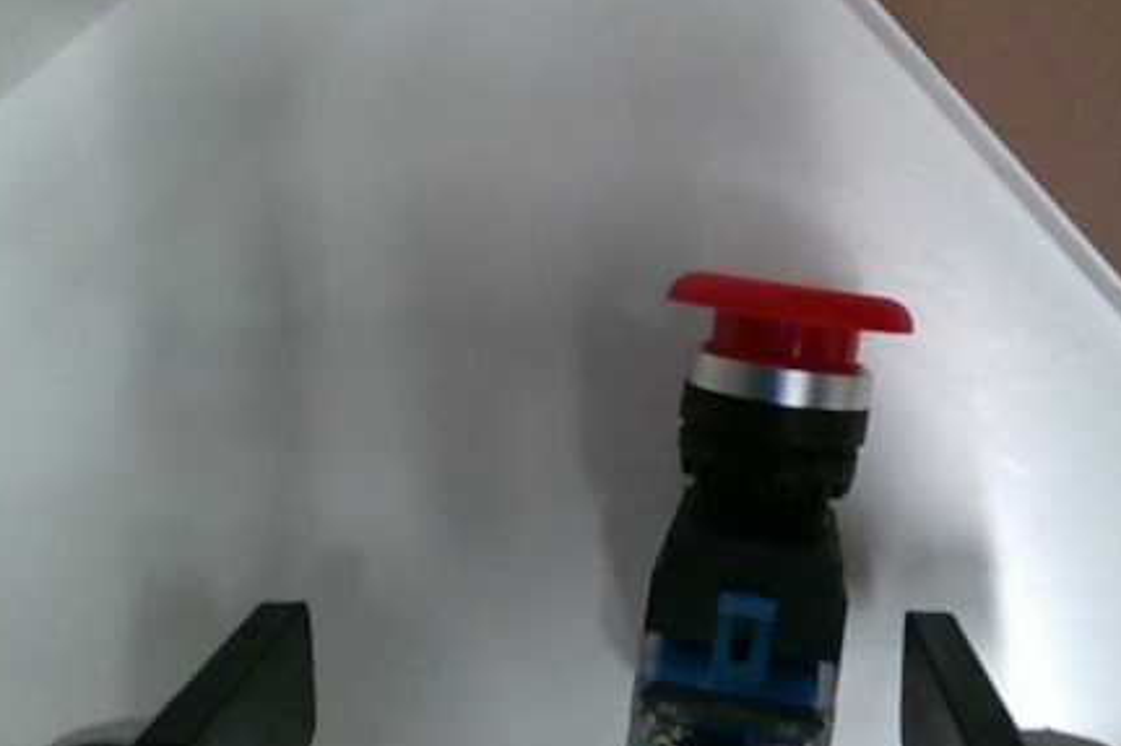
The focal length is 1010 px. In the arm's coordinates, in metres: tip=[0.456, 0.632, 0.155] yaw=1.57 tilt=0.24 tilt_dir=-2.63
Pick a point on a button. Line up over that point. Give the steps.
Button: pixel (763, 539)
Where the gripper would land: (629, 615)
Error right in the picture ~ 0.024 m
Error up in the picture ~ 0.013 m
Picture right, in the arm's axes = (cos(yaw), sin(yaw)) = (cos(1.57), sin(1.57)) = (0.001, 1.000)
Picture up, in the arm's axes = (-sin(yaw), cos(yaw)) = (-1.000, 0.001)
Move = error right * picture right + error up * picture up = 0.024 * (0.001, 1.000) + 0.013 * (-1.000, 0.001) = (-0.013, 0.024) m
New position = tip + move = (0.456, 0.632) + (-0.013, 0.024) = (0.443, 0.656) m
Length of the move = sqrt((-0.013)**2 + 0.024**2) = 0.027 m
Lined up before the move (within 0.02 m)? 0.027 >= 0.02, so no
